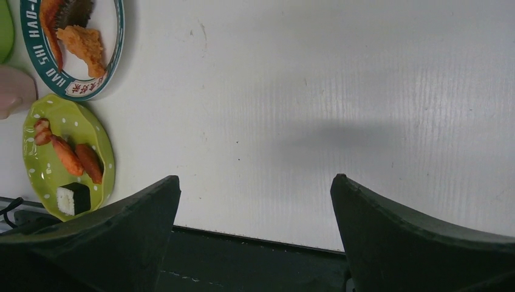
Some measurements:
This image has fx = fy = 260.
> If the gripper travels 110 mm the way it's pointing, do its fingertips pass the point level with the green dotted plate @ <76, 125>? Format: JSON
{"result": false}
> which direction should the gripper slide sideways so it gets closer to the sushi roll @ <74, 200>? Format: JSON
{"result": "left"}
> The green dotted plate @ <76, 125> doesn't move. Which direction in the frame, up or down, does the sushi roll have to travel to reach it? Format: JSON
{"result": "up"}
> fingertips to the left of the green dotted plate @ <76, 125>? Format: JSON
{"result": false}
